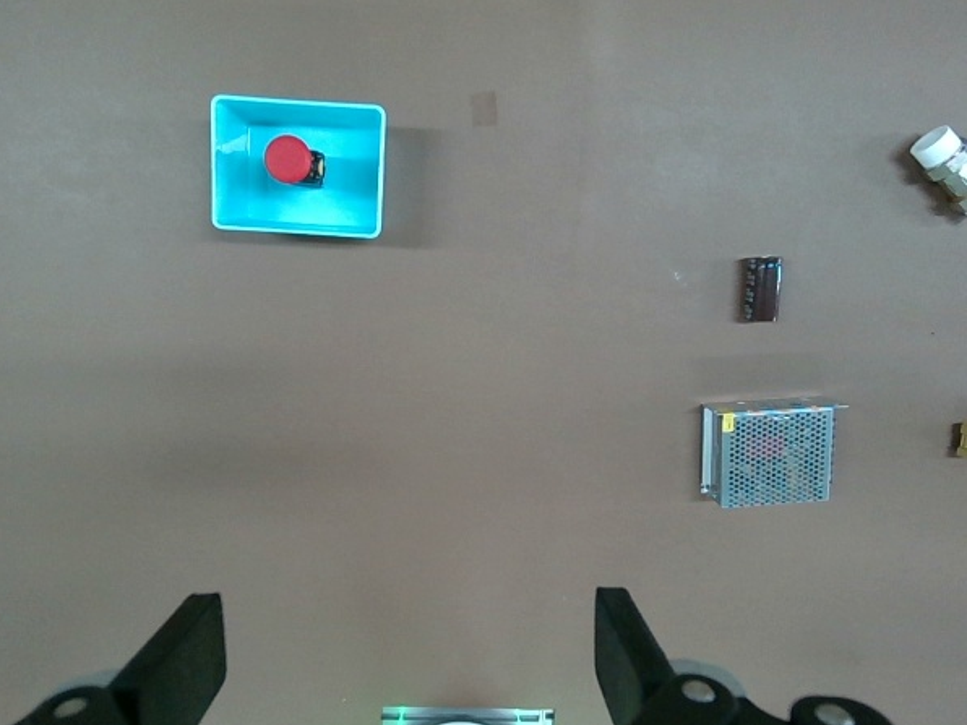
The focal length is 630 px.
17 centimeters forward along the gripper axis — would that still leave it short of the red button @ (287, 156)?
yes

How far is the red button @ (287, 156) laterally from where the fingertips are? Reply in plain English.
The off-center distance of the red button @ (287, 156) from the gripper centerline is 127 millimeters to the left.

